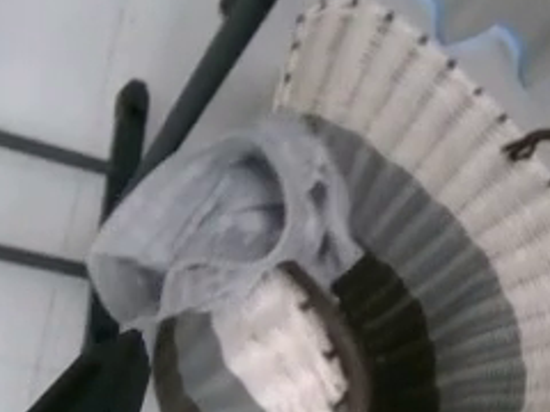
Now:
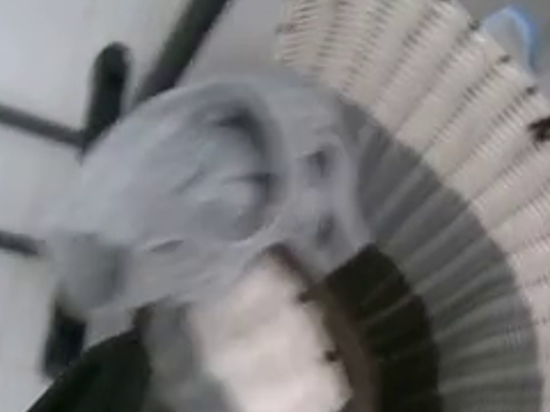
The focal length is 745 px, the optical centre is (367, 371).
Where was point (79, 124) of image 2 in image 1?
[106, 154]
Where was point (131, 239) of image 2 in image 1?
[164, 262]
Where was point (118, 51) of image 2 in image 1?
[138, 87]
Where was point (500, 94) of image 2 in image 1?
[476, 122]
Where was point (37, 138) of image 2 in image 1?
[70, 168]
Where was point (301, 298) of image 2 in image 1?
[303, 306]
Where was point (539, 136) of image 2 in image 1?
[512, 156]
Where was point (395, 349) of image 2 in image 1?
[394, 348]
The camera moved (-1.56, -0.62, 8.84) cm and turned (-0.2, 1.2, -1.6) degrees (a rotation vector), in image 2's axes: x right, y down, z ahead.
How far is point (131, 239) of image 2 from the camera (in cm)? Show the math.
In image 1: (164, 262)
Lens distortion: small
Without the rotation = (164, 262) rotated by (0.2, -1.2, 1.6) degrees = (150, 253)
Shift in x = 150 − 131 = 19 px
Pixels from centre = 150 − 367 = -217 px
Depth = (focal length × move right − pixels from centre × move ahead) ÷ shift = (745 × (-1.56) − (-217) × 8.84) ÷ 19 = (-1162.2 − (-1918.28)) ÷ 19 = 756.08 ÷ 19 = 39.8 cm
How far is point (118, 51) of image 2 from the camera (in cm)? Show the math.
In image 1: (138, 87)
Lens distortion: small
Without the rotation = (138, 87) rotated by (0.2, -1.2, 1.6) degrees = (129, 76)
Shift in y = 76 − 51 = 25 px
Pixels from centre = 76 − 371 = -295 px
Depth = (focal length × move down − pixels from centre × move ahead) ÷ shift = (745 × (-0.62) − (-295) × 8.84) ÷ 25 = (-461.9 − (-2607.8)) ÷ 25 = 2145.9 ÷ 25 = 85.8 cm
